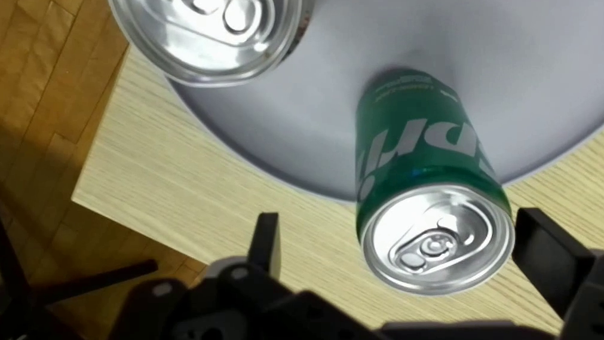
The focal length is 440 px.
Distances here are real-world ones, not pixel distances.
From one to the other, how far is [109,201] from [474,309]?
10.27 inches

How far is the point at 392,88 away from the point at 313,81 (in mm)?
45

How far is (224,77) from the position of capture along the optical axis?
13.1 cm

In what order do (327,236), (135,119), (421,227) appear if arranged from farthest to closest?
(327,236), (135,119), (421,227)

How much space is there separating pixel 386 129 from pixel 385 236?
0.165ft

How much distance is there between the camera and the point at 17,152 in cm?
126.3

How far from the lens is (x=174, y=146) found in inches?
10.49

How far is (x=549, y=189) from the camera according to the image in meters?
0.253

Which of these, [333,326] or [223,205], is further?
[223,205]

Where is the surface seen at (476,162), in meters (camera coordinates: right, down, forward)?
(0.062, -0.003, 0.154)

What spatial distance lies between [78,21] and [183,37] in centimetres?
109.7

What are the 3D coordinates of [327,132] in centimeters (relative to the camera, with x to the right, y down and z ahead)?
(1.4, -2.1, 24.7)

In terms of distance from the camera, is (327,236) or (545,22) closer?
(545,22)

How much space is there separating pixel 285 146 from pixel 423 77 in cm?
8.4

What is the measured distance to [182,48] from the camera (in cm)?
12.8

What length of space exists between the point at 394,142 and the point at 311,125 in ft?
0.269

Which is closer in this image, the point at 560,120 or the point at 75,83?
the point at 560,120

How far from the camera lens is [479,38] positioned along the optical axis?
0.216 meters

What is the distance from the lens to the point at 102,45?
1078 millimetres

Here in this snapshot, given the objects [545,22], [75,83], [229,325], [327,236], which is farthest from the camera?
[75,83]

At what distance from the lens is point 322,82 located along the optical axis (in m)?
0.235

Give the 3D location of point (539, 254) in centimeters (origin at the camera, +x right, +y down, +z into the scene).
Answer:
(7.8, 2.8, 14.1)

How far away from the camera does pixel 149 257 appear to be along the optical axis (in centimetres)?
139.6
